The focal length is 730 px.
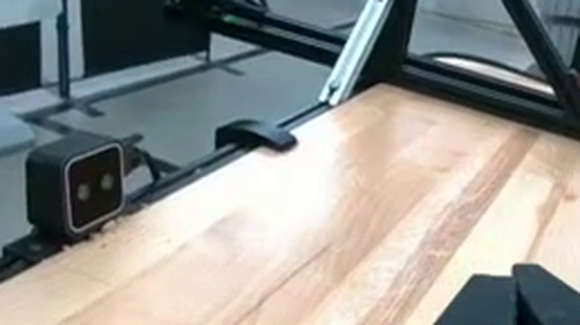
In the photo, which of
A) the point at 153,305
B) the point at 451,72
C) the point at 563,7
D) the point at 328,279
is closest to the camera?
the point at 153,305

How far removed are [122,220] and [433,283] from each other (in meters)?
0.190

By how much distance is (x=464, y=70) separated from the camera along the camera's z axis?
793 millimetres

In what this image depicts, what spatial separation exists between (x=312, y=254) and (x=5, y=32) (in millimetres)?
2400

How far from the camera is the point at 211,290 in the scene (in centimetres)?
40.5

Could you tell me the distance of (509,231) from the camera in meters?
0.498

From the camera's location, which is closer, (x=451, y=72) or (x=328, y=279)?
(x=328, y=279)

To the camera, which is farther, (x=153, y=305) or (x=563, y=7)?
(x=563, y=7)

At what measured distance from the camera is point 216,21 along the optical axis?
2.886 feet

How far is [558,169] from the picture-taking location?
620mm

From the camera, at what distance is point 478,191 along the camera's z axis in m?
0.557

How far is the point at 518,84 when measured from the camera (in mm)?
768

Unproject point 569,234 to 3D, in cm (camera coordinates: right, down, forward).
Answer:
(20.5, 5.3, 50.8)

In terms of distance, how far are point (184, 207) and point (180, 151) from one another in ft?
6.962

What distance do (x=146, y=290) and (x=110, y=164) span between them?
0.080 m

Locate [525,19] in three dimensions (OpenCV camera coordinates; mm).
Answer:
(232, -143, 691)

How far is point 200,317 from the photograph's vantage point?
0.381 metres

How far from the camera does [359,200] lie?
1.703ft

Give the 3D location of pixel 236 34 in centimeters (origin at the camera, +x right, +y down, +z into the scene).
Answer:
(-5.7, -14.7, 86.6)

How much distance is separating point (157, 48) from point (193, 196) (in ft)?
9.277

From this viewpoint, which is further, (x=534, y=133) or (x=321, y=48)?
(x=321, y=48)

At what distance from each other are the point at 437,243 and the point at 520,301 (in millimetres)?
395

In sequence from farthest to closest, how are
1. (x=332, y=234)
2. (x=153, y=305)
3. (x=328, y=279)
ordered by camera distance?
(x=332, y=234) → (x=328, y=279) → (x=153, y=305)
